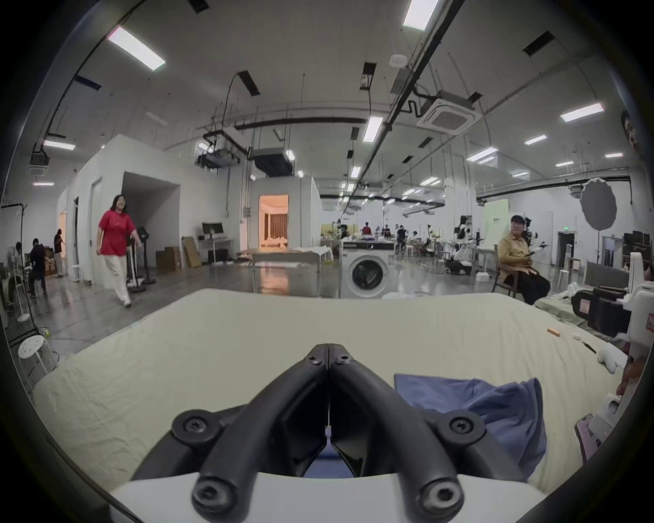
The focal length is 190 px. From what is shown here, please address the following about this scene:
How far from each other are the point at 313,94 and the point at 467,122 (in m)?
4.332

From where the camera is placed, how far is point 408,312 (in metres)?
0.813

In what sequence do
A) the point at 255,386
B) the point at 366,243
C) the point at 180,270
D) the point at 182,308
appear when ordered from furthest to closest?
the point at 180,270 → the point at 366,243 → the point at 182,308 → the point at 255,386

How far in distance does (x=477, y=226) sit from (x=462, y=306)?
738.8 centimetres

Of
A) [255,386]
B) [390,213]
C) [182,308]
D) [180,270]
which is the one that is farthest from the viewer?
[390,213]

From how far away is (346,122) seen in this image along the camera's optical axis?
385.0 centimetres

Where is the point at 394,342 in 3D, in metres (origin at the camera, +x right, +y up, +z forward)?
(0.218, -0.262, 0.569)

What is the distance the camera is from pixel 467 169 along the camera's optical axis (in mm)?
5660

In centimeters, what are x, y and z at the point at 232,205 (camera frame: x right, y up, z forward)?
(-332.2, 196.8, 602.4)

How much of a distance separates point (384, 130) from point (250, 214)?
209.95 inches

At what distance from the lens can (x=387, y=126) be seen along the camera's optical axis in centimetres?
381.9

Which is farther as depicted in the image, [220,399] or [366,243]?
[366,243]

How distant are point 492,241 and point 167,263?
9.011 meters

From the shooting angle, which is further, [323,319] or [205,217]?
[205,217]

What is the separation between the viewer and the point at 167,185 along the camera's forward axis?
3.707m

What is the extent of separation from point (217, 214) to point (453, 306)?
697.9cm

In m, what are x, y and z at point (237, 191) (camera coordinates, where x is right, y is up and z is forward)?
(-3.133, 2.468, 5.979)

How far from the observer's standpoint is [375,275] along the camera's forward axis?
2208 mm

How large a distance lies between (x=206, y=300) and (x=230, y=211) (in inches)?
243.86

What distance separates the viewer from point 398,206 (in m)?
8.040

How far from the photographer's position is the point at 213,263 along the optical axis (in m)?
5.253

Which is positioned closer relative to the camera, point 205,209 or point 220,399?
point 220,399

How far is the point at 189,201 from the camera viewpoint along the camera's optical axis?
4.464 meters
